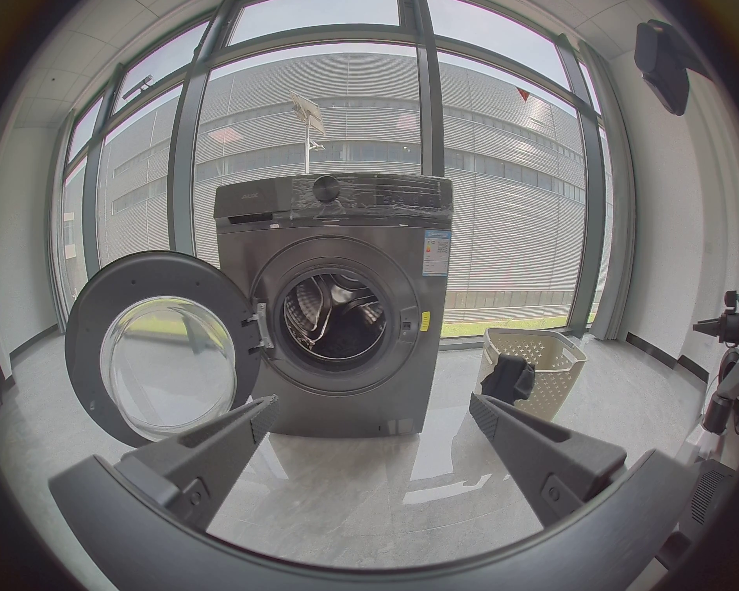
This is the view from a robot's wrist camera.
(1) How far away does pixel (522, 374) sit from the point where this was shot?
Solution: 492 mm
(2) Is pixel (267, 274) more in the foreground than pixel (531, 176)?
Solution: yes
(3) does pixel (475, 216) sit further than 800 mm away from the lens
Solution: yes
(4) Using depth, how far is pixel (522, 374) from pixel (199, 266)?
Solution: 866 mm
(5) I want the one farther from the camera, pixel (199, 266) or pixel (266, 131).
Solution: pixel (266, 131)
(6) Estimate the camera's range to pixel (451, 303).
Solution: 1233 mm
